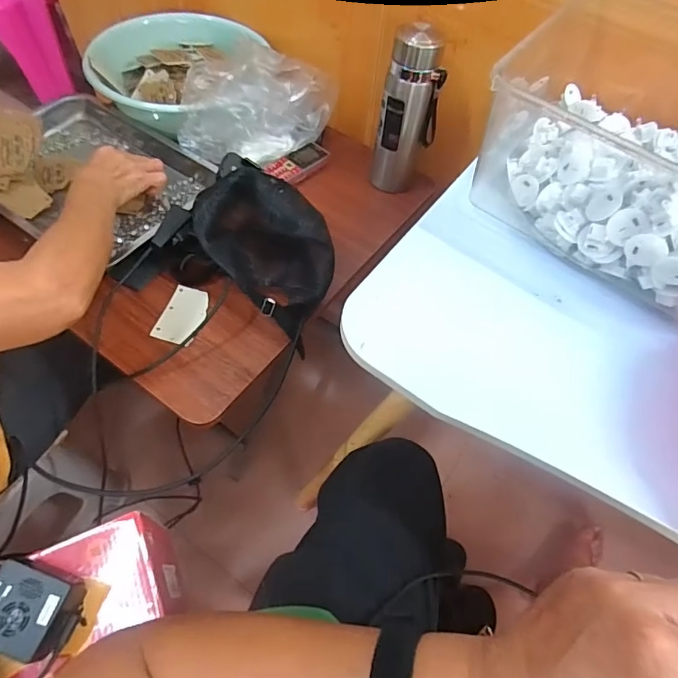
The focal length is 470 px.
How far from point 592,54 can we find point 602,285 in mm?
317

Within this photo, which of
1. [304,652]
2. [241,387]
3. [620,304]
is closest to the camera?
[304,652]

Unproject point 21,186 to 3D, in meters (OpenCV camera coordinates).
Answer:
(-0.459, -0.220, 0.677)

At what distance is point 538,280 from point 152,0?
1.079m

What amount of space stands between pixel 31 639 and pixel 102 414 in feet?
2.151

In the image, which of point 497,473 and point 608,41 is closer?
point 608,41

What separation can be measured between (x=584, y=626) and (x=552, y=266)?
347mm

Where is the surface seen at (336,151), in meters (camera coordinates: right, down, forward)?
(-0.005, -0.325, 0.811)

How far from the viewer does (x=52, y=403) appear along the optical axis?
669 mm

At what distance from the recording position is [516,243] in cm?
48.4

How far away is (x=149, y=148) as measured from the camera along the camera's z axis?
81.2 cm

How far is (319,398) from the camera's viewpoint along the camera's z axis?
1056 millimetres

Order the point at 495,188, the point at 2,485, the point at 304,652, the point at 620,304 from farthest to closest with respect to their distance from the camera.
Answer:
the point at 2,485, the point at 495,188, the point at 620,304, the point at 304,652

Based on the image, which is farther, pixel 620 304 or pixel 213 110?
pixel 213 110

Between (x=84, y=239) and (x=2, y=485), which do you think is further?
(x=2, y=485)

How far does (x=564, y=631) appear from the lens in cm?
21.1

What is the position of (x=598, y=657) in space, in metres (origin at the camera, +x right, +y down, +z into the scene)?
(0.108, 0.132, 0.195)

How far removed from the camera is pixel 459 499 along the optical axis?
1049mm

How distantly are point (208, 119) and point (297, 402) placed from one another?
59.0 centimetres

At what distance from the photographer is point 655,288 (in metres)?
0.435

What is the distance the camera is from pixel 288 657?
0.246 meters

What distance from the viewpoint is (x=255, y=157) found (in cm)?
77.4

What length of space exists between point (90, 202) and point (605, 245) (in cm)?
53.6
